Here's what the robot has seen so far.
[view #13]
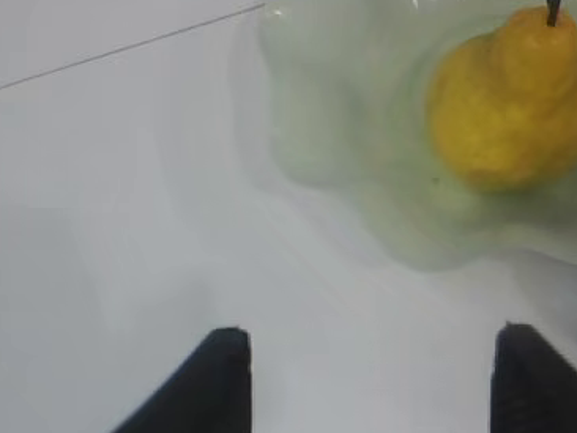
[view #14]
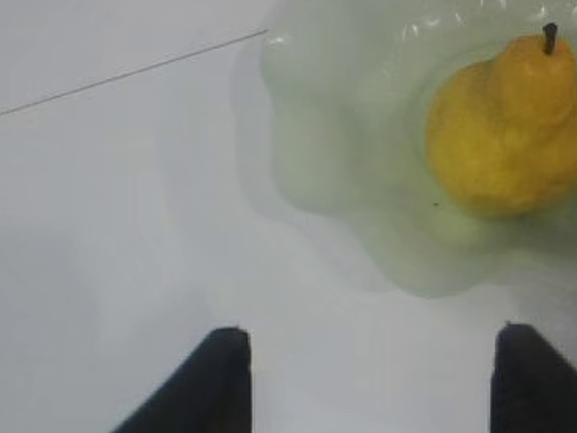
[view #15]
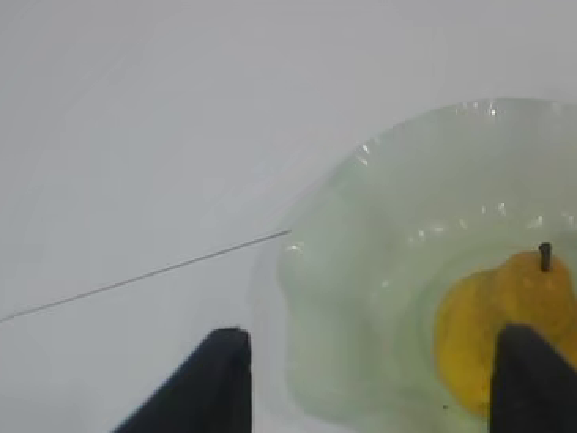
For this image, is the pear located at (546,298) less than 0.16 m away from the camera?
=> no
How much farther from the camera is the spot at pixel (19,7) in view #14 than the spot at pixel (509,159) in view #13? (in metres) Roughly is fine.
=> 0.19
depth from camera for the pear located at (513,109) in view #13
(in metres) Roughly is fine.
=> 0.30
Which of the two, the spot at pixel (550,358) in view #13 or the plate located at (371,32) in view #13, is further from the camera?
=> plate located at (371,32) in view #13
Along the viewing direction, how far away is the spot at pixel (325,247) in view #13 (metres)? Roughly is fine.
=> 0.37
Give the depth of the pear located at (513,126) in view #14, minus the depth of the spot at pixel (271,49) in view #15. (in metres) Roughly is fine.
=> -0.28
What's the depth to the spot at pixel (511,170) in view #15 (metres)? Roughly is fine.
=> 0.43
